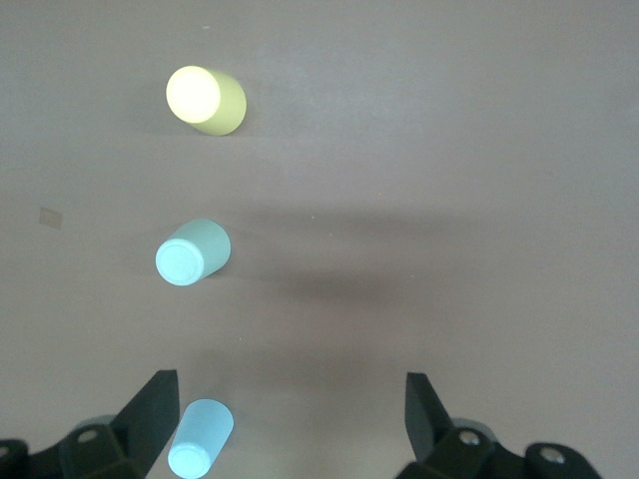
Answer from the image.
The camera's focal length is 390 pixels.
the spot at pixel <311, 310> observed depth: 0.535 m
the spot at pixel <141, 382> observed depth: 0.569 m
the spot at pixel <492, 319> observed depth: 0.529 m
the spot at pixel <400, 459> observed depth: 0.585 m
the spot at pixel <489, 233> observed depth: 0.502 m
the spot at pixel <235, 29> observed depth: 0.457 m
